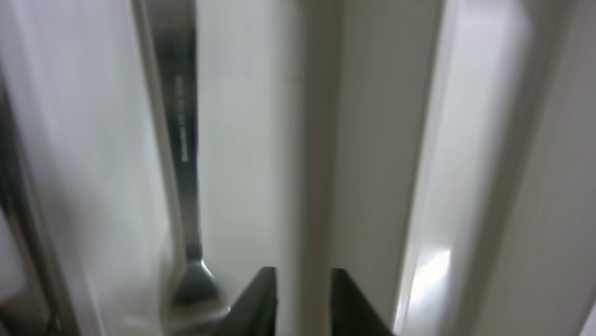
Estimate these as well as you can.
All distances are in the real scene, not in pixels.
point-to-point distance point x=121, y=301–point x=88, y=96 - 90 mm
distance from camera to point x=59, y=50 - 103 mm
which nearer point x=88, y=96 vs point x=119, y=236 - point x=88, y=96
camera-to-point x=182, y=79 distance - 115 mm
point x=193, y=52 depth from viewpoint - 113 mm
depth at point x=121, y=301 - 140 mm
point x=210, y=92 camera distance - 120 mm
